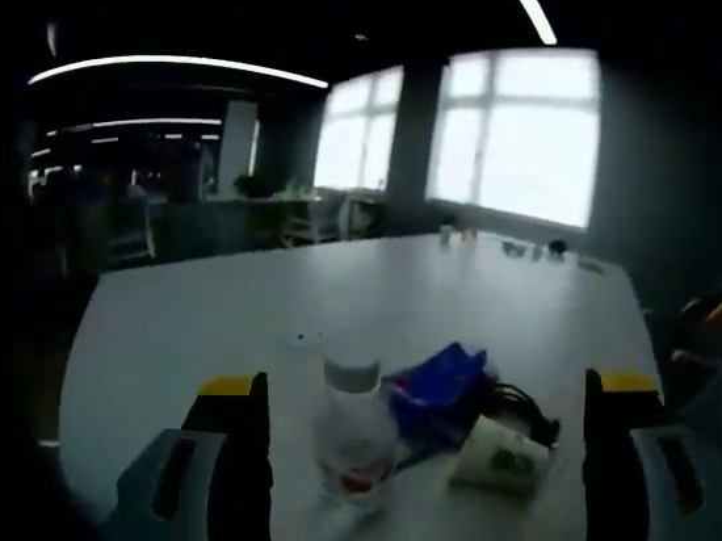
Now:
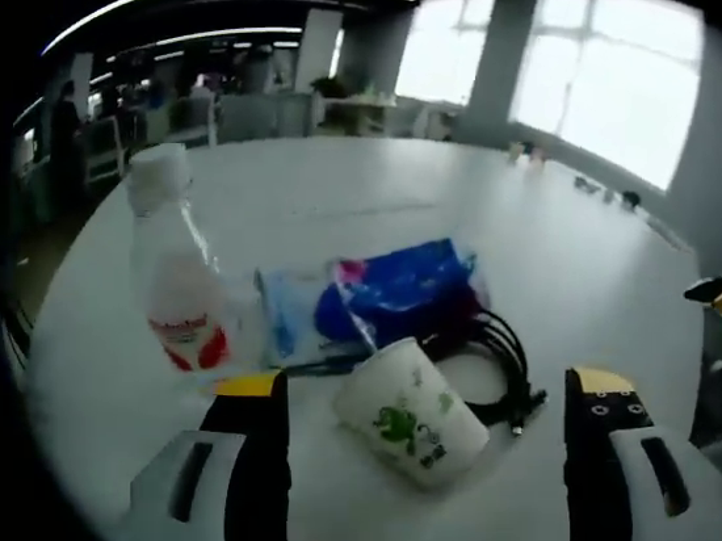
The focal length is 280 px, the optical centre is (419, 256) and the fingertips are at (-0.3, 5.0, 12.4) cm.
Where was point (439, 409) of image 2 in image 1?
[519, 444]
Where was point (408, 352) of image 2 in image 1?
[487, 423]
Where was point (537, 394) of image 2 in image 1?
[554, 421]
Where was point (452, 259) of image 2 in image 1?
[465, 356]
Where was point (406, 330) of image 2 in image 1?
[460, 414]
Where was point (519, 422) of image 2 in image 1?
[552, 440]
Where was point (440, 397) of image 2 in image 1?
[516, 438]
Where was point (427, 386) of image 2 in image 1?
[507, 436]
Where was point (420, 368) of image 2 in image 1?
[498, 429]
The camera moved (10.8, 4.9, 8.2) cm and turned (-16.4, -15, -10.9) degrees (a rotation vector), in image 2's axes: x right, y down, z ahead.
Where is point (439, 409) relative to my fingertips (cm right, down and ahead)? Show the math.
In image 1: (519, 444)
Lens distortion: too large to triangulate
Depth by eye ≈ 13.8 cm
Right of the camera ≈ 1.1 cm
Down from the camera ≈ 8.4 cm
Offset = (right, down, depth) − fingertips = (1.1, 8.4, 13.8) − (-0.3, 5.0, 12.4) = (1.4, 3.4, 1.4) cm
If I closed now, would that point be between the fingertips? no
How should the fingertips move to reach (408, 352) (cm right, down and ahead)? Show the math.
In image 1: (487, 423)
Lens distortion: noticeable, but triangulation still works here
With the camera's turn undone = (487, 423) rotated by (16.4, 15, 10.9) degrees = (532, 353)
Disparity in x = 532 − 408 = 124 px
Pixels from centre = 532 − 419 = 113 px
Depth = (focal length × move right − pixels from centre × move ahead) / disparity = (280 × 10.8 − 113 × 8.2) / 124 = (3024 − 926.6) / 124 = 2097.4 / 124 = 16.9 cm
Right of the camera ≈ -0.6 cm
Down from the camera ≈ 6.1 cm
Offset = (right, down, depth) − fingertips = (-0.6, 6.1, 16.9) − (-0.3, 5.0, 12.4) = (-0.3, 1.1, 4.5) cm
If I closed now, would that point be between the fingertips? no
